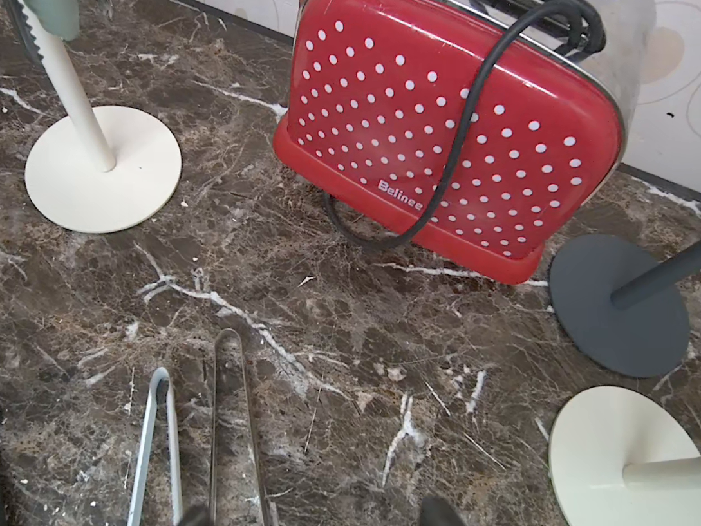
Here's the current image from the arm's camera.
Is the camera closer to the spot at pixel 600,170 than to the spot at pixel 445,395? Write 1 for yes and 0 for no.
1
Judging by depth only, is the spot at pixel 400,522 nearer to the viewer than the spot at pixel 442,16? Write 1 for yes and 0 for no.
0
Depth of the spot at pixel 171,366 minus depth of the spot at pixel 128,524?
7.1 centimeters
Based on this photo, what's the distance between the spot at pixel 400,522 and the spot at pixel 128,524?
19.0 centimeters
